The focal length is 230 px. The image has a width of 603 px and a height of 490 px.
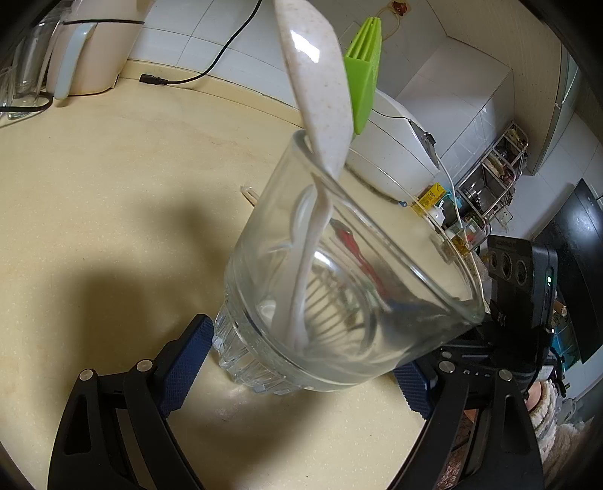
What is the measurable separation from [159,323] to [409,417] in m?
0.199

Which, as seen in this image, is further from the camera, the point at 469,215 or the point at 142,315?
the point at 469,215

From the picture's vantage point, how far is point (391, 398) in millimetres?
148

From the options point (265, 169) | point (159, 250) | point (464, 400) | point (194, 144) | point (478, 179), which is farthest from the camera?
point (478, 179)

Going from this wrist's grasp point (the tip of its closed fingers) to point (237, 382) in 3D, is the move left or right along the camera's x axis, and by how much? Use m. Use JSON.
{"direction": "left", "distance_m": 0.031}

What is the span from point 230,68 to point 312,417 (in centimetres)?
60.7

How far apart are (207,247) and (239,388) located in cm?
9.8

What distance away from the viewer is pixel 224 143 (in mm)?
283

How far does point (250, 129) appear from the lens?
37.1 centimetres

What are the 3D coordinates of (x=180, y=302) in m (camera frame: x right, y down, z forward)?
(-0.067, 0.027, 0.121)

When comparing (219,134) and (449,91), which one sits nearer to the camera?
(219,134)

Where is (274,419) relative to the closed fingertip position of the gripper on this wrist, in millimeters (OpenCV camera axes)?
(-11, 53, -29)

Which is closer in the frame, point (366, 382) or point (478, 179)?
point (366, 382)

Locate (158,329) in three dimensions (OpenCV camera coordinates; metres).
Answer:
(-0.073, 0.040, 0.103)

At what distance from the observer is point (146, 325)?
0.329ft

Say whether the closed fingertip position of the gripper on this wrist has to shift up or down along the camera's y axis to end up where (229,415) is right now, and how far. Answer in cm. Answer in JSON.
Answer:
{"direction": "down", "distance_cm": 4.5}

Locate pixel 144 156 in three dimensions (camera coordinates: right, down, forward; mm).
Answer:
(-151, -99, 179)

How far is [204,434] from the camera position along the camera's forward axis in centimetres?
7.9

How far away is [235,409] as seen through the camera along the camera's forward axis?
96 millimetres

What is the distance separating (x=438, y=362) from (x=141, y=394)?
0.107 m

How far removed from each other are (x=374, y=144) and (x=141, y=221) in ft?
1.448

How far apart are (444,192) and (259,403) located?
768 mm

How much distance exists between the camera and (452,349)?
0.371 ft

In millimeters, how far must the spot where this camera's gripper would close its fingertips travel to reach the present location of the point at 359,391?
78

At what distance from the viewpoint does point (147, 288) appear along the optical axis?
113 millimetres

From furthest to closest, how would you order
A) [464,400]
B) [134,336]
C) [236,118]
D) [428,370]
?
1. [236,118]
2. [134,336]
3. [428,370]
4. [464,400]

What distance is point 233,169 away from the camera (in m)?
0.247
